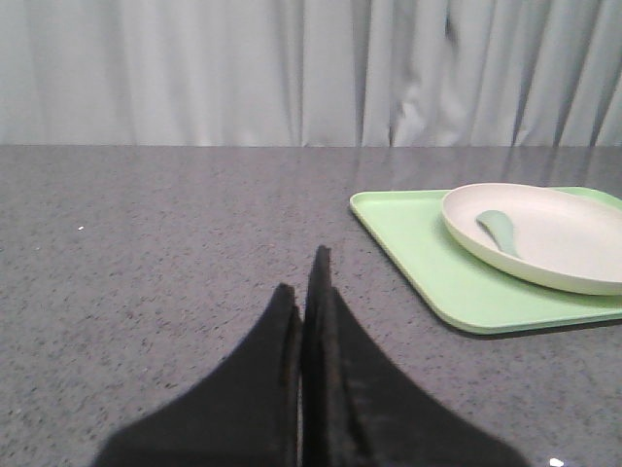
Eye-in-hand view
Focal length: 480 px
The spot at pixel [570, 358] is how far from the camera? 35.8 cm.
How far is the spot at pixel [427, 338] from where the picture was taken? 36.5 cm.
If I drew a straight line from the spot at pixel [240, 223] to the spot at pixel [427, 338], how long would it be? 24.0 cm.
The spot at pixel [406, 74] is how far from the spot at pixel [303, 259]? 49.4 cm.
If I'm looking through this camera, how far away is the spot at pixel [240, 223]? 51.7 cm.
Range to the spot at pixel [406, 74]? 82.4 cm.
Determine whether the spot at pixel [135, 155] is positioned farther from the camera than the spot at pixel [90, 238]. Yes or no? Yes.
What's the range from the camera to the spot at pixel [303, 259]? 45.6 cm.
